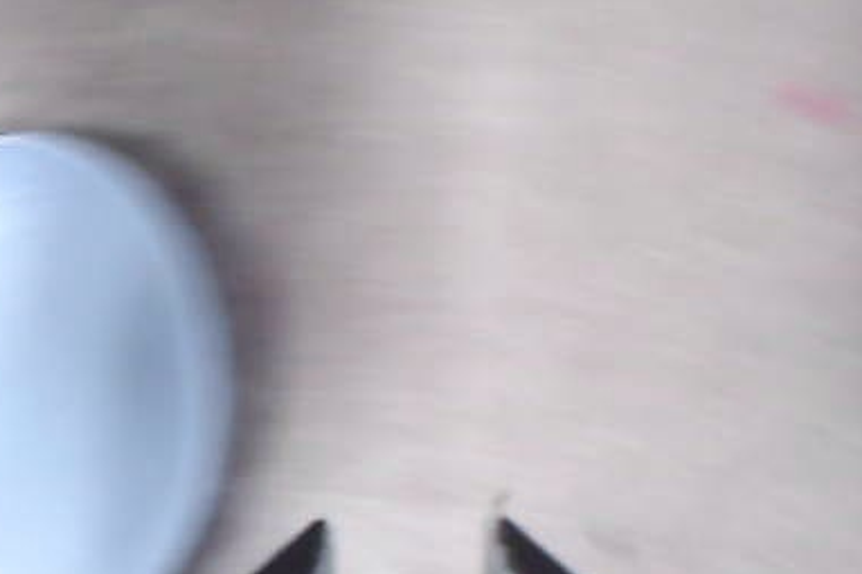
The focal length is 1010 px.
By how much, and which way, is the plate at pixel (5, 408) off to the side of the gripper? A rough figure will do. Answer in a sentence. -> The side-to-side move that centers the gripper on the plate at pixel (5, 408) is 0.15m left.
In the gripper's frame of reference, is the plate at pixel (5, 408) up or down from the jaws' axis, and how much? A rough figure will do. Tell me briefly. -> Move the gripper 0.09m down.
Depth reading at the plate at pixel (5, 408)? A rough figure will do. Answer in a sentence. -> The camera sees the plate at pixel (5, 408) at a depth of 0.38m.
